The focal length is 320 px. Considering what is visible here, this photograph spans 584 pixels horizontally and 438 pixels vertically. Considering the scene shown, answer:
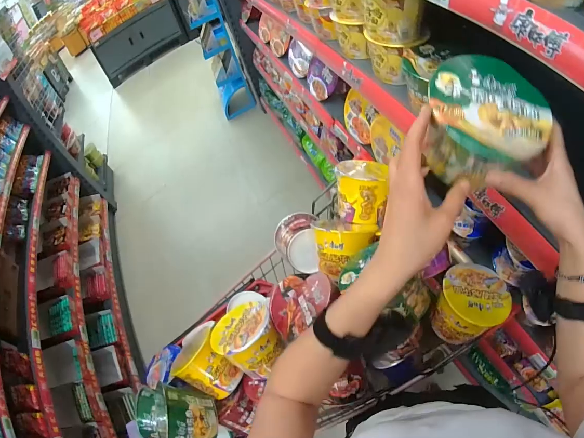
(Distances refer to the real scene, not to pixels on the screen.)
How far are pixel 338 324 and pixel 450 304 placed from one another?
25.8 cm

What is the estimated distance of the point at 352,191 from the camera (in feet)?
2.019

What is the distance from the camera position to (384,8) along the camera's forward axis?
0.434 m

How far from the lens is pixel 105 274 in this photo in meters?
1.576

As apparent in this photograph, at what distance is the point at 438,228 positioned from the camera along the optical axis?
258 millimetres

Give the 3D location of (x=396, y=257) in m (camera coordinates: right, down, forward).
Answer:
(0.089, 0.035, 0.266)

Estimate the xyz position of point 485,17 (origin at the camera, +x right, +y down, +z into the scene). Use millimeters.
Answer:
(188, -208, 235)

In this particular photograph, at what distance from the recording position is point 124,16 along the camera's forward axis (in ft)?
7.029

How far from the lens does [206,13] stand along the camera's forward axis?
1485mm

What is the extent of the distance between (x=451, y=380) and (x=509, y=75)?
1.187 m

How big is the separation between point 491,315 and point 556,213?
265 mm

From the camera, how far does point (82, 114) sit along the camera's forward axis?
2.476 metres

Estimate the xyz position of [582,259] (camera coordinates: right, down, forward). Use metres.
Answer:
(0.278, 0.052, 0.218)

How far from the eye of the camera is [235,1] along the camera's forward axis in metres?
1.343

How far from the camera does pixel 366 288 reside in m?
0.279
